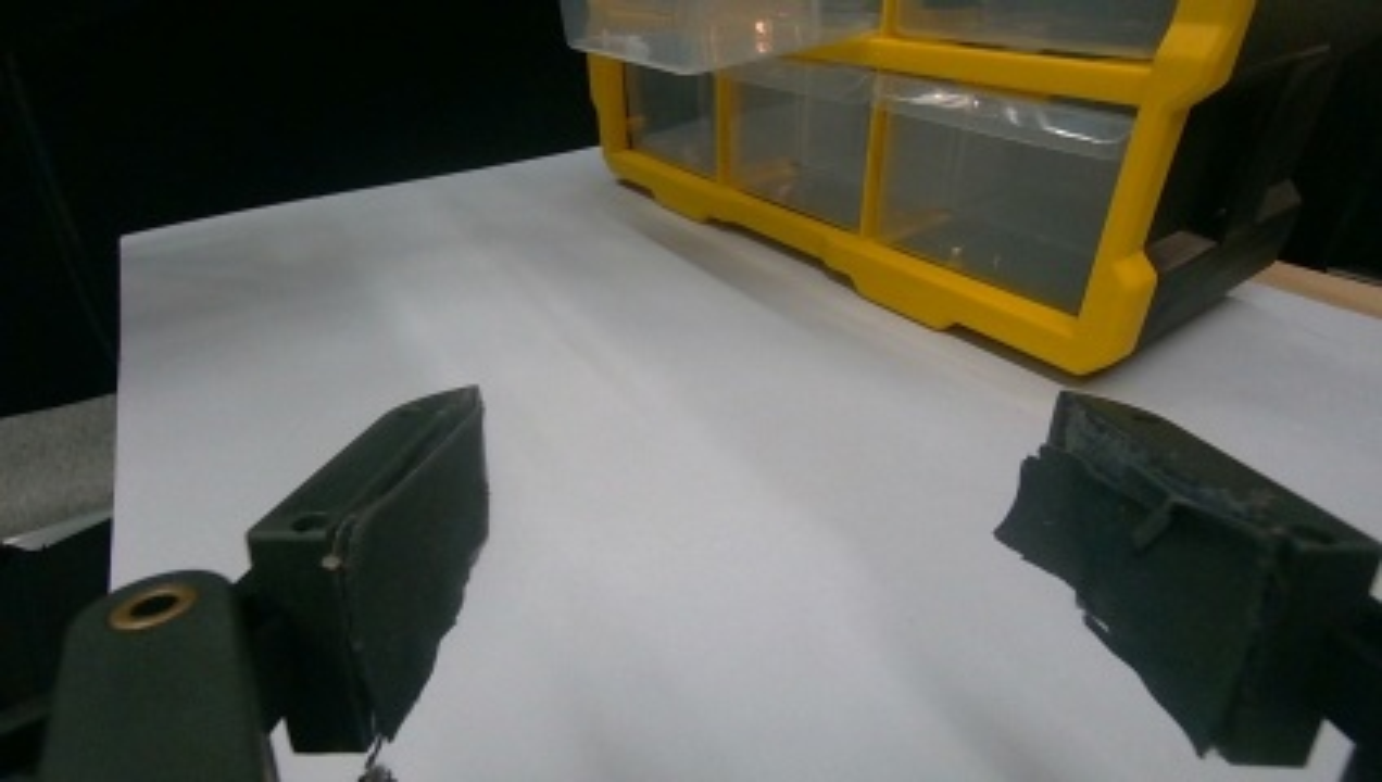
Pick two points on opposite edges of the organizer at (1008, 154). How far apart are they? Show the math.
Actual size ~ 35.5 cm
Opposite edges: (643, 187), (1289, 187)
Size in pixels = 1289 - 643 = 646 px
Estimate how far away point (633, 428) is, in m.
0.279
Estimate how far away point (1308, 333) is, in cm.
31.4
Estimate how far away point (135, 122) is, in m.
0.673
